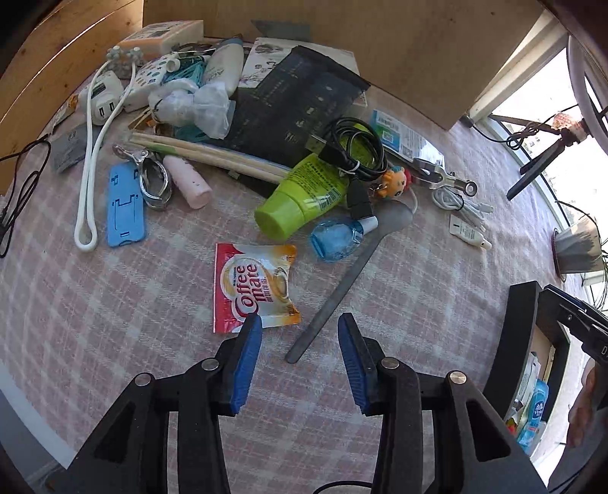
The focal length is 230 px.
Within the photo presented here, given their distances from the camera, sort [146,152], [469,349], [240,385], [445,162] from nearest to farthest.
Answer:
[240,385]
[146,152]
[469,349]
[445,162]

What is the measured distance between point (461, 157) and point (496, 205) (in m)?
0.08

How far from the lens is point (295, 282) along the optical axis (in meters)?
0.15

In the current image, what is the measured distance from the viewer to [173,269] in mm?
140

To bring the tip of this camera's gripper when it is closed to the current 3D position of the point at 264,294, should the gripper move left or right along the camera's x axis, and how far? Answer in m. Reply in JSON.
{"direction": "left", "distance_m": 0.023}

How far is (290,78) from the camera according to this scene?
13.5 cm

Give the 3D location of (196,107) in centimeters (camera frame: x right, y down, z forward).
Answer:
(-6.9, -10.0, 12.1)

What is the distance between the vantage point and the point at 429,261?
0.595 feet

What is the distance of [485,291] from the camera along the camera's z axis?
0.630ft

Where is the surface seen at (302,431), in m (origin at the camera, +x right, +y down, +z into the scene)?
(0.001, 0.123, 0.132)

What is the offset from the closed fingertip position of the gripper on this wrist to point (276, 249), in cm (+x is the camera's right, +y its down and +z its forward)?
(-1.5, -4.0, 2.4)

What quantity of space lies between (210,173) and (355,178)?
0.343ft

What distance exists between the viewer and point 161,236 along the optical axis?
0.14 metres

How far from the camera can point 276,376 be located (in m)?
0.14

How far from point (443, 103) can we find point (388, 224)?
0.21m

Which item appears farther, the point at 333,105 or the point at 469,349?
the point at 469,349

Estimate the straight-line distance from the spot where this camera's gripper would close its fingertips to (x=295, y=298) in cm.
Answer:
2.3

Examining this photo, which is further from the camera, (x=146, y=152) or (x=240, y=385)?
(x=146, y=152)

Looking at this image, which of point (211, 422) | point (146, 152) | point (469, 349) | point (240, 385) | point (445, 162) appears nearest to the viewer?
point (211, 422)

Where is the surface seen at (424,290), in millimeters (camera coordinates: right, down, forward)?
(103, 27, 174)

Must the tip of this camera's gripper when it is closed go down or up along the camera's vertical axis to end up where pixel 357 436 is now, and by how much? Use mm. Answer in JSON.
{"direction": "down", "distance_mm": 103}

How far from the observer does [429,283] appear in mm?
177

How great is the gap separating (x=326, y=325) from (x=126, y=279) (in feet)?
0.47

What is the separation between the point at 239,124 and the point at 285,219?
0.250ft

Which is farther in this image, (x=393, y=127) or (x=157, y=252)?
(x=393, y=127)

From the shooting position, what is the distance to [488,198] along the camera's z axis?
0.23m

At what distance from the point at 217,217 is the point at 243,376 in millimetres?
111
